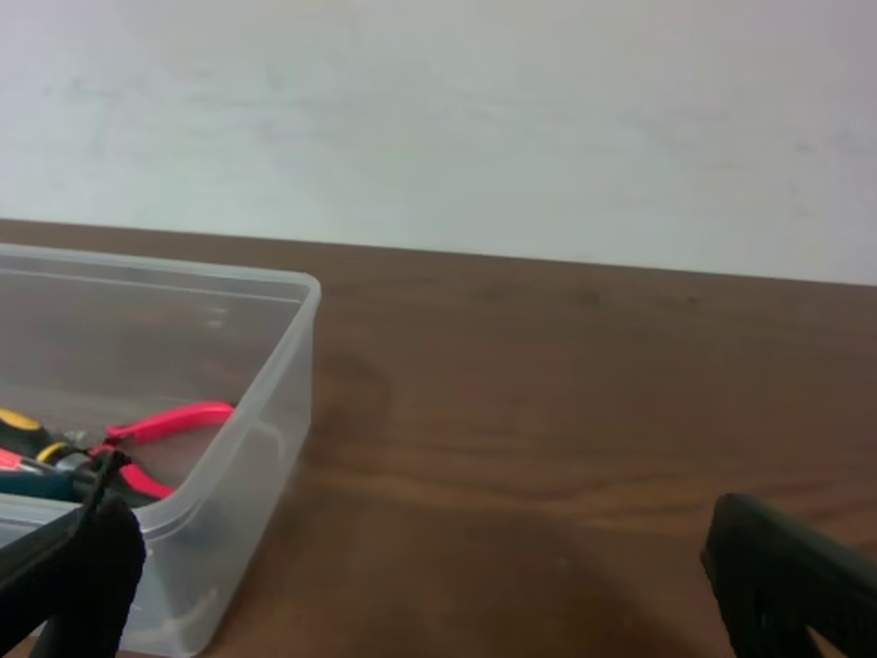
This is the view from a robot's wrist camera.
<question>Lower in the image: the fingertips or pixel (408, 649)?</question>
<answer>pixel (408, 649)</answer>
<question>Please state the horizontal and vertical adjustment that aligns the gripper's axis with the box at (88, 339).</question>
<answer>left: 20.9 centimeters; down: 9.0 centimeters</answer>
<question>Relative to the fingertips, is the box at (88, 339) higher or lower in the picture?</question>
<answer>higher</answer>
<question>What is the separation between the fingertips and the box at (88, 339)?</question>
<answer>34.5 centimeters</answer>
